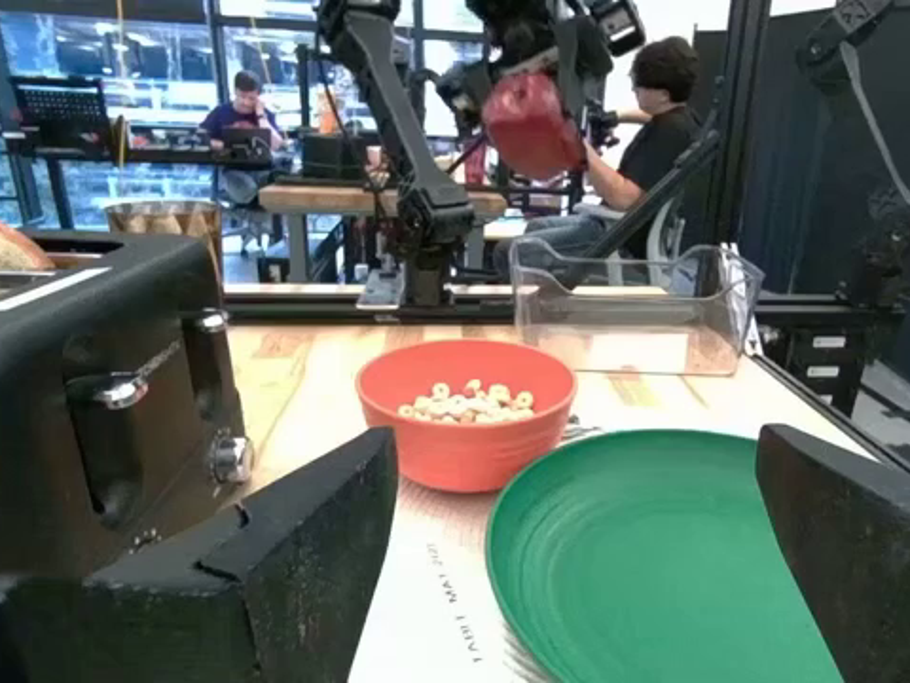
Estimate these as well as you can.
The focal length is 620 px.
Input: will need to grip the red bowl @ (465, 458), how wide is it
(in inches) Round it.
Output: 5
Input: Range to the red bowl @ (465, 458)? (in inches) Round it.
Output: 14
